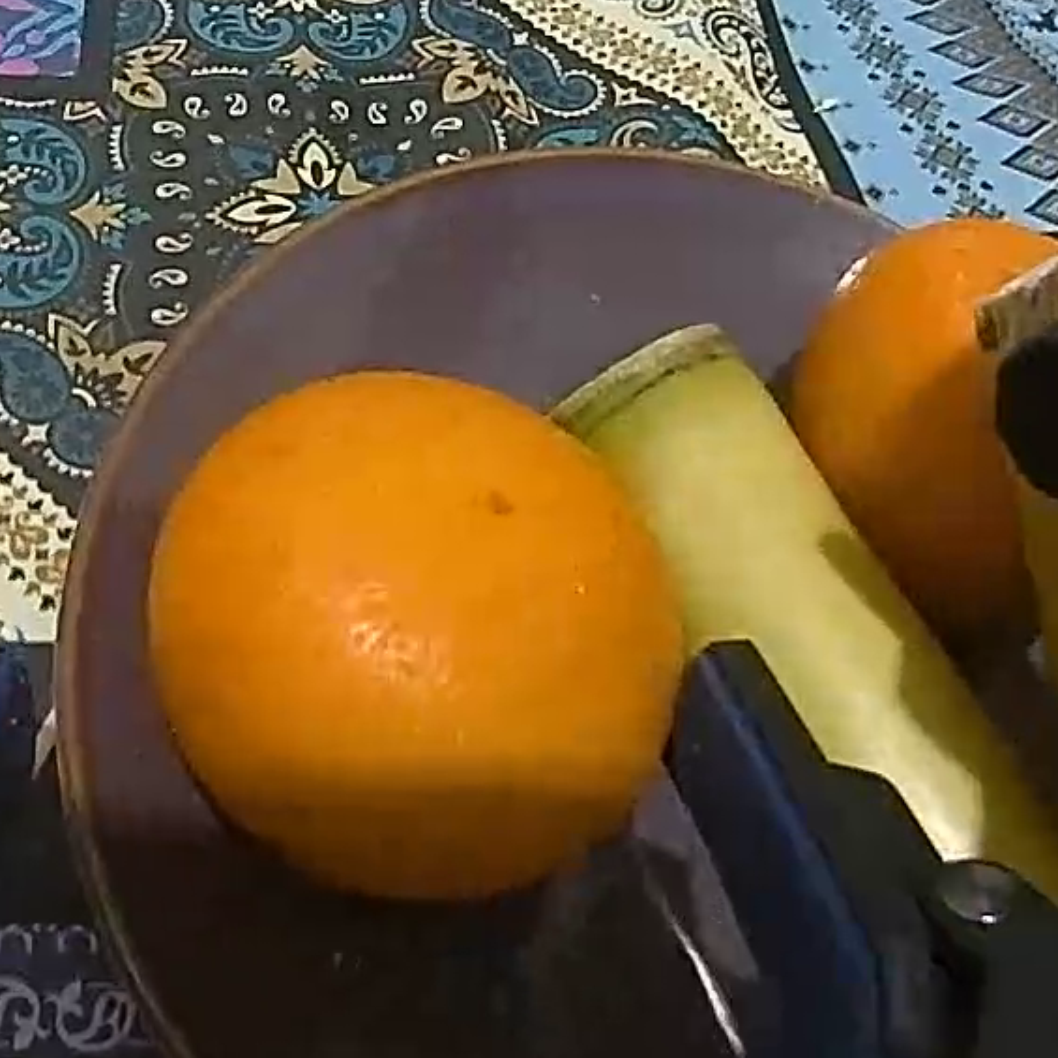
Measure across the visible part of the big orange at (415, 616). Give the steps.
Actual span ≈ 5.6 cm
Edges: (348, 886), (473, 387)
Apparent span = sqrt((473 - 348)^2 + (886 - 387)^2) = 514 px
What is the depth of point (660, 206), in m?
0.20
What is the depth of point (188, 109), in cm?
22.6
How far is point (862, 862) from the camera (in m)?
0.08
